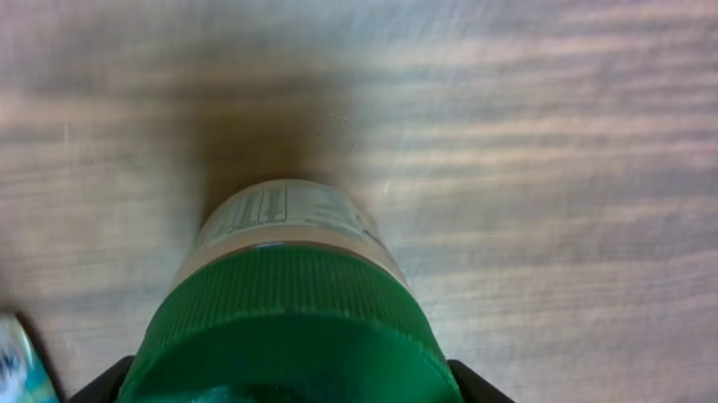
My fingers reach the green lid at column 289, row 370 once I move 2 mm left, 19 mm up and 17 mm back.
